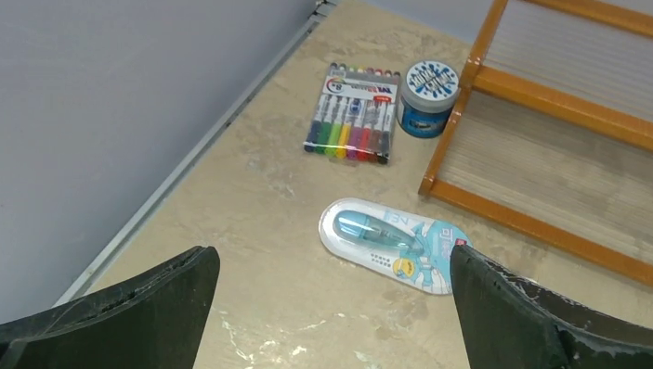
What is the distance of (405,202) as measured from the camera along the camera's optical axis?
0.45 m

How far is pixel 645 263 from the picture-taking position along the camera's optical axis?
0.37m

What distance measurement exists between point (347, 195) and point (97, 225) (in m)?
0.28

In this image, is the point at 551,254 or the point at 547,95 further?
the point at 551,254

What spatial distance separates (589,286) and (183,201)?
1.459ft

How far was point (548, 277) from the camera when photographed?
39.5cm

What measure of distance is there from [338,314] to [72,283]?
28.9 cm

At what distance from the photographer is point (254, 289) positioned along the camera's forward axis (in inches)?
16.10

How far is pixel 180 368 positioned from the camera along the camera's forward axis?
0.389 ft

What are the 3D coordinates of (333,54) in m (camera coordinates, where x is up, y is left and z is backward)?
(0.181, -0.011, -0.557)

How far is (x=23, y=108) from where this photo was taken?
334 millimetres

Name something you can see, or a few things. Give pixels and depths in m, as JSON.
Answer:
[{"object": "marker pack", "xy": [353, 114], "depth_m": 0.491}]

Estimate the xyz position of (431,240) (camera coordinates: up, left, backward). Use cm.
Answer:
(-6.0, -11.2, -41.9)

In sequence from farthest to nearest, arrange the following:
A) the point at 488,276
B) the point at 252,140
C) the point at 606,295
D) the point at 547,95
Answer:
the point at 252,140 → the point at 606,295 → the point at 547,95 → the point at 488,276

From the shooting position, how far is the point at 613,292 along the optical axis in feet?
1.26

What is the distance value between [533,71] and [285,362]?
1.281 ft

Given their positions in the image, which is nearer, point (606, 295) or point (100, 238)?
point (606, 295)

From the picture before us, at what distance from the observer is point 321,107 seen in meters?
0.50
